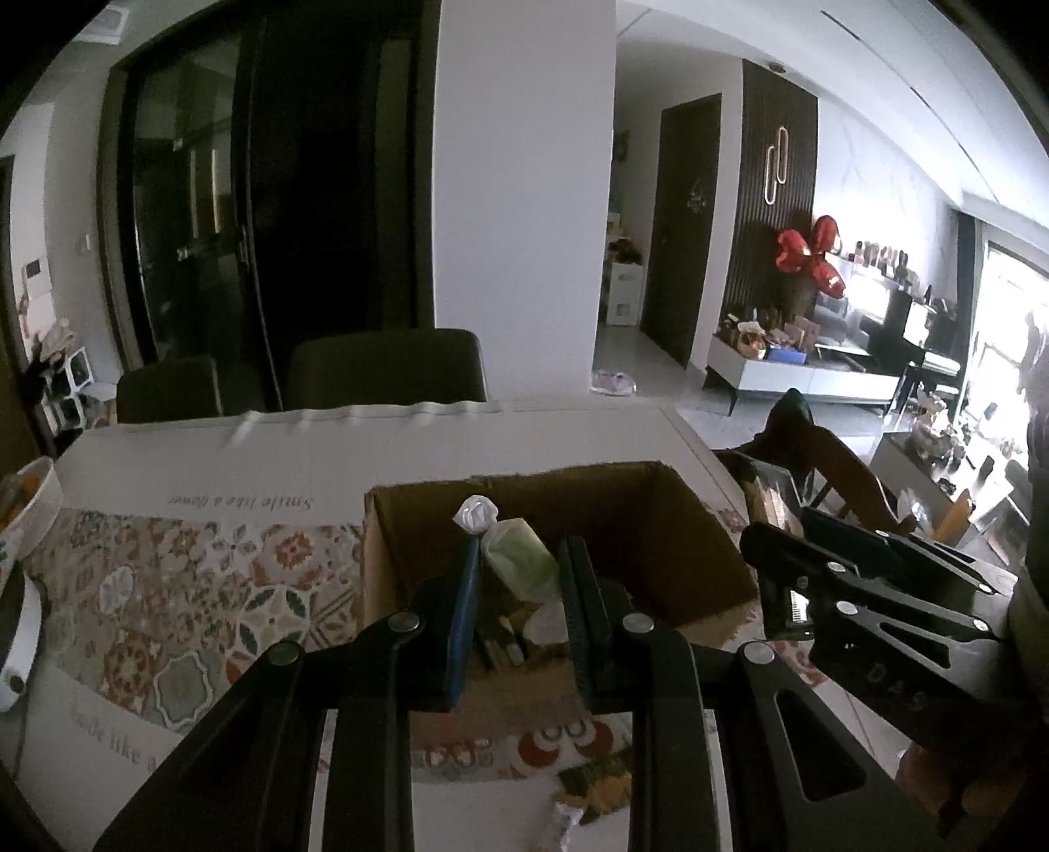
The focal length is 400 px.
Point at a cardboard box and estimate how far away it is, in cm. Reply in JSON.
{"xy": [650, 533], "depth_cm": 33.3}
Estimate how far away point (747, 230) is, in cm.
191.0
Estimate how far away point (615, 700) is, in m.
0.062
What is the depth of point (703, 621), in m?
0.186
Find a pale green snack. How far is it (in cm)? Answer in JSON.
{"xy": [511, 548], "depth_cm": 11.7}
